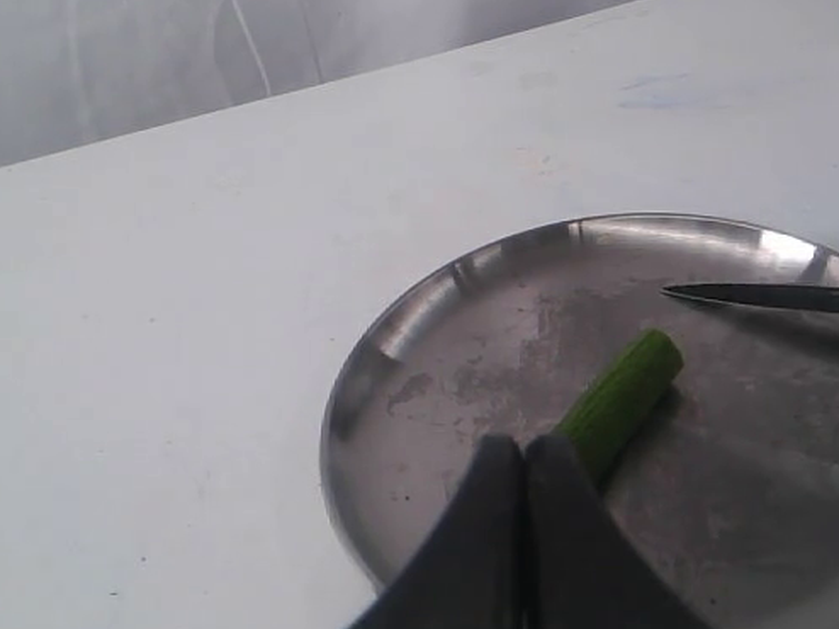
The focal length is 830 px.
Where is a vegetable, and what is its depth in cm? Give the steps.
Pixel: (620, 402)
Opposite edges: (595, 381), (646, 421)
Size in pixels = √((646 − 595)² + (421 − 381)²) = 65 px
Actual size ≈ 2.6 cm
Depth = focal length × actual size ÷ size in pixels = 830 × 2.6 ÷ 65 = 33.2 cm
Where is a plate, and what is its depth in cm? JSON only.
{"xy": [394, 328], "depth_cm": 38.7}
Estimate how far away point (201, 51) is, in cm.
70.4
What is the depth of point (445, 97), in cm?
64.7
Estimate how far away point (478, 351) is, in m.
0.384
